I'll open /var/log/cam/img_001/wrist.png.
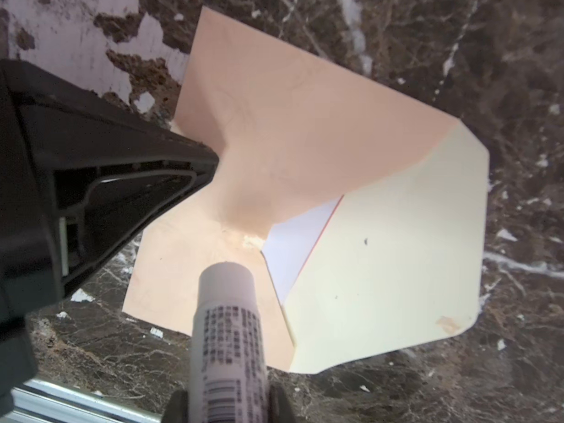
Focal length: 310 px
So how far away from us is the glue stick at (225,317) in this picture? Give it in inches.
3.9 inches
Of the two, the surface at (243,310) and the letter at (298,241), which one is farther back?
the letter at (298,241)
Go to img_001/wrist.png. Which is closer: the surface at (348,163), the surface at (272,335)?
the surface at (348,163)
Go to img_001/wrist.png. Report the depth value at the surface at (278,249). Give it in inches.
6.5 inches
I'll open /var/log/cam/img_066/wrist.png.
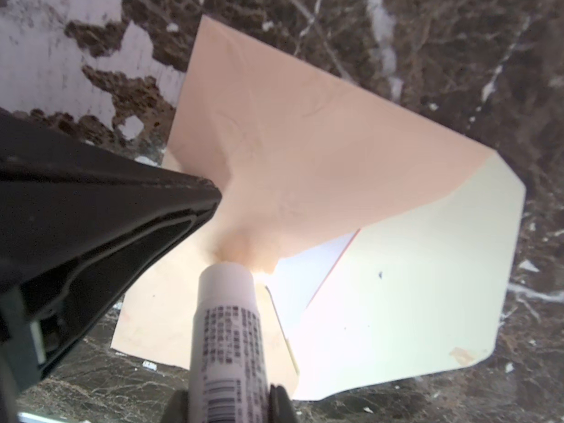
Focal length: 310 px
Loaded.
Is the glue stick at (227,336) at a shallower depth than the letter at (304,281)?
yes
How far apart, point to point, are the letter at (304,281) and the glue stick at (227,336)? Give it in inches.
2.5 inches
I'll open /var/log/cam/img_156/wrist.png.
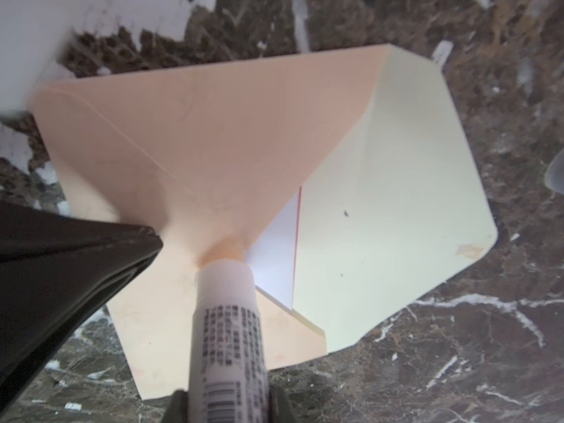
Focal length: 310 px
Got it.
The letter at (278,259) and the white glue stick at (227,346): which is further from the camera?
the letter
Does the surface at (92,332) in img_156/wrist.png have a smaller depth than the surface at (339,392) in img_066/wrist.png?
yes
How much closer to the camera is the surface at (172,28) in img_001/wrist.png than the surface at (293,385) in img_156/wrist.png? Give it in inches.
3.7 inches
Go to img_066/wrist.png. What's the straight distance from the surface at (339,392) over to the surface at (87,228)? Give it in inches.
7.4 inches
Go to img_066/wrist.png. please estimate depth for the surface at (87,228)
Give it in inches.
2.3 inches
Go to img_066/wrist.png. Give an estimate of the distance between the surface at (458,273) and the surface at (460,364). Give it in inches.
2.6 inches
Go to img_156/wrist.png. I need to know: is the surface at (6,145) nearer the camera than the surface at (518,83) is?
yes
